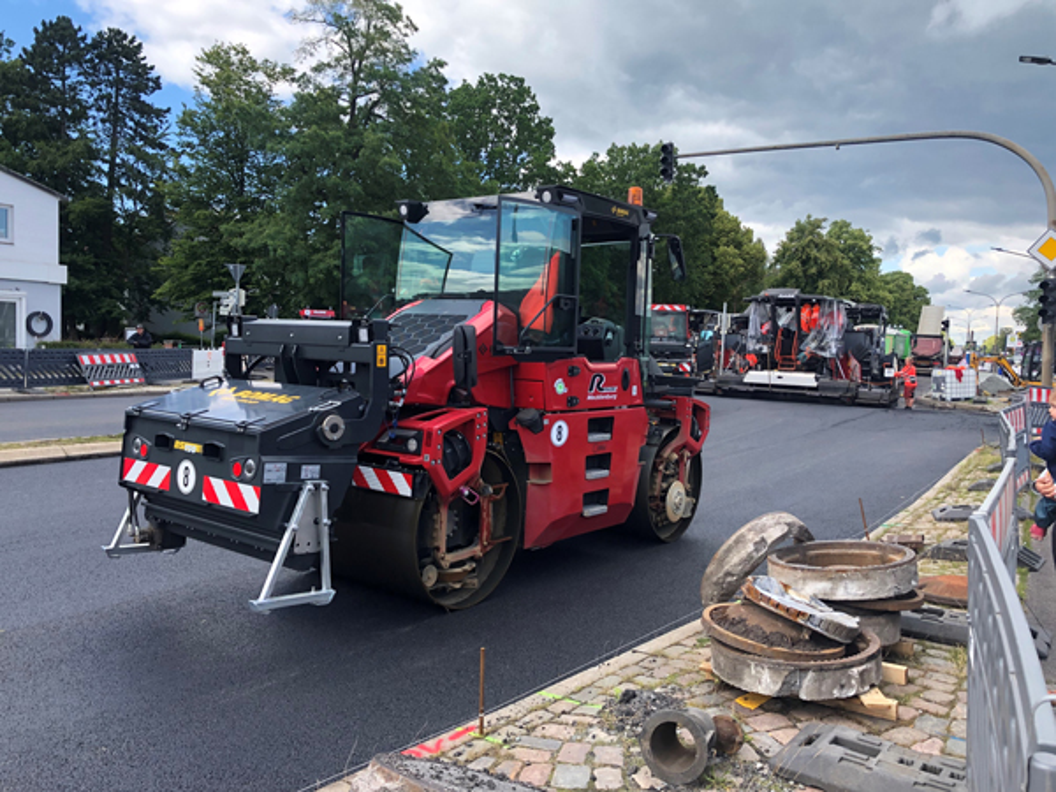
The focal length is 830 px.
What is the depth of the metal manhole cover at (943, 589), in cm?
581.6
